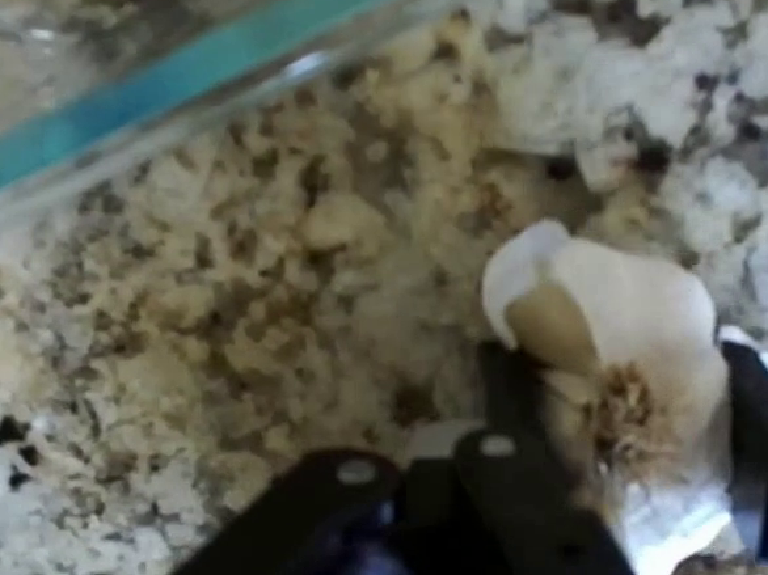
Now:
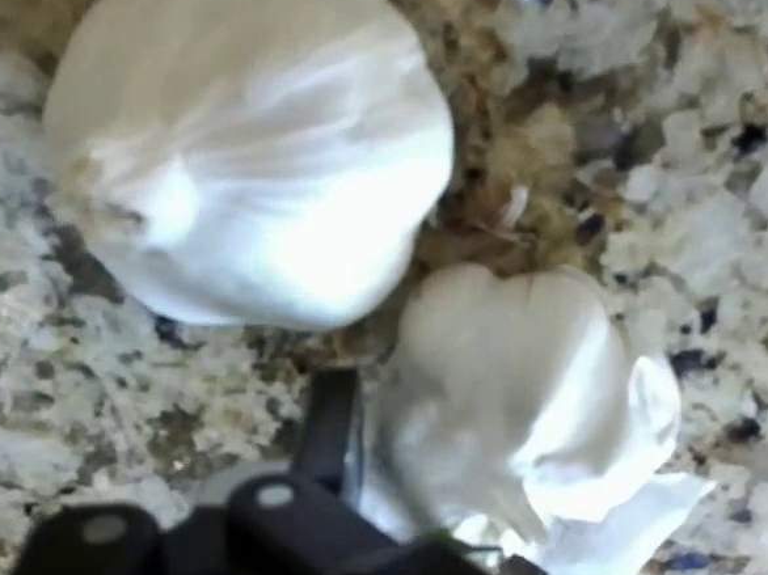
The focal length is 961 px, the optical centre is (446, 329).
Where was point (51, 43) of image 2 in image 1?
out of view
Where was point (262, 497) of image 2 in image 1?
on the gripper
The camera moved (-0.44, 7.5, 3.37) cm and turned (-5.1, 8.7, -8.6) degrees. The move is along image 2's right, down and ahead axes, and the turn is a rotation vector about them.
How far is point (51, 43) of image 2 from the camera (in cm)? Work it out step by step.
Match in image 1: out of view, so can't triangulate
Estimated depth ~ 15.9 cm
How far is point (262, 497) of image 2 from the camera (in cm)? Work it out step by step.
Match in image 1: it moves with the camera, so can't triangulate
Estimated depth ~ 11.4 cm
